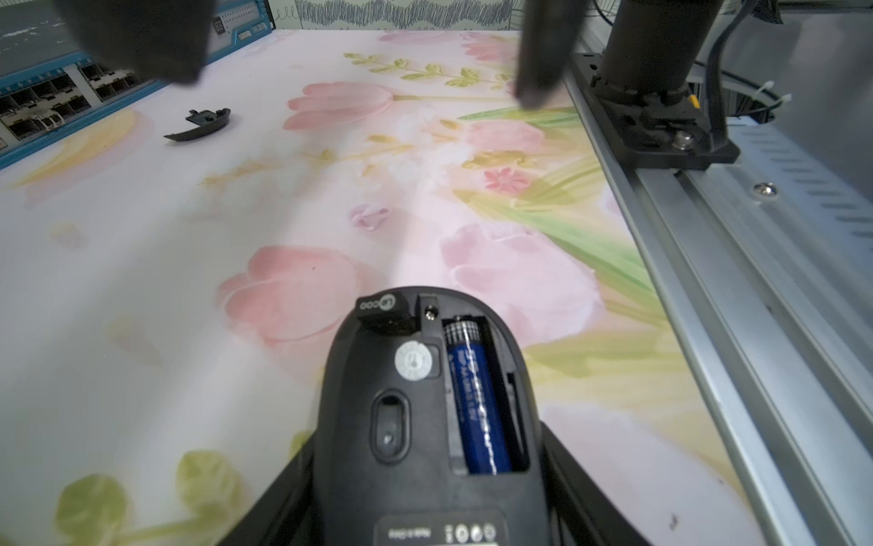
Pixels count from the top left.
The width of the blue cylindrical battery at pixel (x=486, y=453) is 10 millimeters.
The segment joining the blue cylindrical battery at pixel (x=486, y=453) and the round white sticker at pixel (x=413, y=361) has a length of 26 millimeters.
